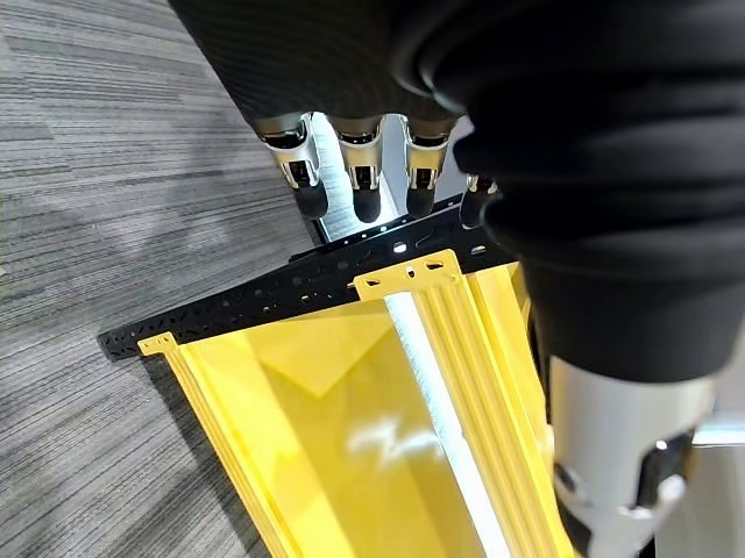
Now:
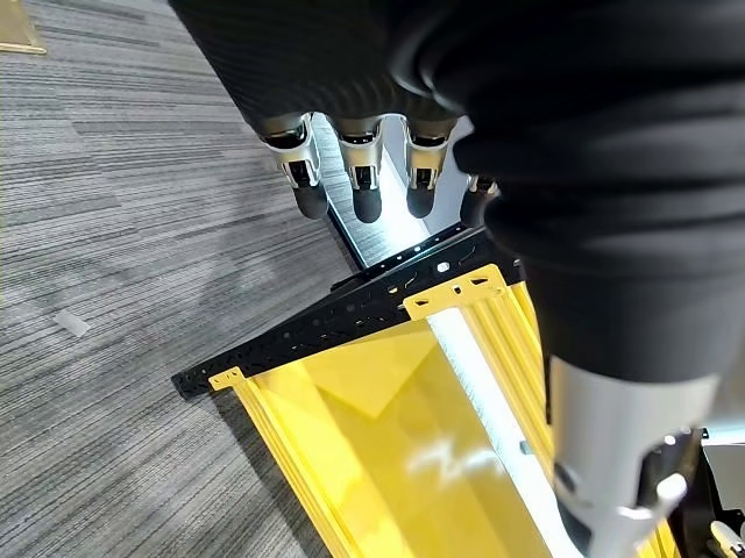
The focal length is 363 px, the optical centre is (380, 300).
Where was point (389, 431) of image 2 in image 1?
[332, 411]
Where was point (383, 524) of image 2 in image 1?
[316, 503]
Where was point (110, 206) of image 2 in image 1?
[40, 137]
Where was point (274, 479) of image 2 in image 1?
[206, 452]
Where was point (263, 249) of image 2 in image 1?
[217, 208]
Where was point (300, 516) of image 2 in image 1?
[231, 491]
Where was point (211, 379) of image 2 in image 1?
[140, 343]
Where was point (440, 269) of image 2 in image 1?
[396, 249]
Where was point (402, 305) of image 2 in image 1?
[352, 283]
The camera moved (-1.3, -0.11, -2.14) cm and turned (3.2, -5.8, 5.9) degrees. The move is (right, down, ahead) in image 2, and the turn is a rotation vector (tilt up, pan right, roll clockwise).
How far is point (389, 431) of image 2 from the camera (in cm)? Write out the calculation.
In image 1: (332, 411)
Lens distortion: small
With the camera's turn undone = (332, 411) rotated by (-3.2, 5.8, -5.9) degrees = (381, 435)
Shift in x = 381 - 389 = -8 px, too small to triangulate
Depth ~ 66.8 cm
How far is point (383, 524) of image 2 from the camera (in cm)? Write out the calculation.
In image 1: (316, 503)
Lens distortion: small
With the camera's turn undone = (316, 503) rotated by (-3.2, 5.8, -5.9) degrees = (374, 532)
Shift in x = 374 - 383 = -9 px, too small to triangulate
Depth ~ 58.3 cm
